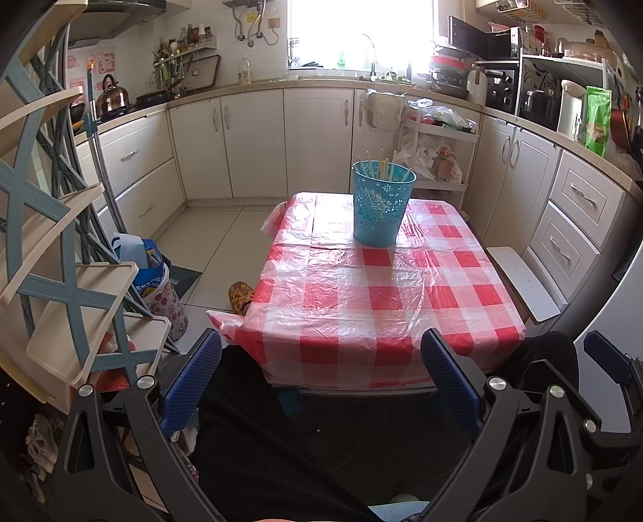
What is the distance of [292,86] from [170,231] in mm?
1124

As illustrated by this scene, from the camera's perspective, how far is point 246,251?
1.22 metres

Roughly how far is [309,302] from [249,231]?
1050 mm

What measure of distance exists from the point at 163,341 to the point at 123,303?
0.19 meters

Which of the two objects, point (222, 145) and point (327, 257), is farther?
point (222, 145)

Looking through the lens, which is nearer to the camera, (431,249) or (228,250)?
(431,249)

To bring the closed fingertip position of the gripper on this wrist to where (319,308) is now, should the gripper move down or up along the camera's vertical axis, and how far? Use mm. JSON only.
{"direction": "down", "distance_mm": 42}

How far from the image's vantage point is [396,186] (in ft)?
1.40

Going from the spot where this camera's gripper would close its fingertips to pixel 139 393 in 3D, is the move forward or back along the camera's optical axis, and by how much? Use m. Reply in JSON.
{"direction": "back", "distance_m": 0.072}

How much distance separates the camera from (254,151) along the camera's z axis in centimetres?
131.0

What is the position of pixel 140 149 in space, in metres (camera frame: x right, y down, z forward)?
(-0.971, -0.604, 0.973)

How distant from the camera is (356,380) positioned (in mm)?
369

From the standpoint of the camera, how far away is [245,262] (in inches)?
45.60

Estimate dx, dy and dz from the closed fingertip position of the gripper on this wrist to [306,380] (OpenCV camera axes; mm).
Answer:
(-22, 161, 243)

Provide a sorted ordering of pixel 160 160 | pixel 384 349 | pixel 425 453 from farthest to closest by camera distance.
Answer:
pixel 160 160, pixel 425 453, pixel 384 349

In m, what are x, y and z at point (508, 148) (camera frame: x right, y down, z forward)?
(0.900, -0.538, 0.827)

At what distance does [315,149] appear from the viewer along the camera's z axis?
128.7 centimetres

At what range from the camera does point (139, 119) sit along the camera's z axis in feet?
2.92

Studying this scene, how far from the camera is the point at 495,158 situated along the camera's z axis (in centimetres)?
95.6

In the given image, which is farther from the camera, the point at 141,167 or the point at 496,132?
the point at 141,167

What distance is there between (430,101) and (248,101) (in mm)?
935

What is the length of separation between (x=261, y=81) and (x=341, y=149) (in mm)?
880

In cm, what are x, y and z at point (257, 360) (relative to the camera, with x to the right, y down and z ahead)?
(-9.8, 15.7, 36.0)

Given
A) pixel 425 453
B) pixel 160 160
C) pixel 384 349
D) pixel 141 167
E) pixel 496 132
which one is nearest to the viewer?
pixel 384 349

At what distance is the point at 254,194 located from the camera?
1.50m

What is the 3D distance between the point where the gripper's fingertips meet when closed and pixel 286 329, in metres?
0.24

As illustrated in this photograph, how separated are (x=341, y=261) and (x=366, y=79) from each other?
1.44 m
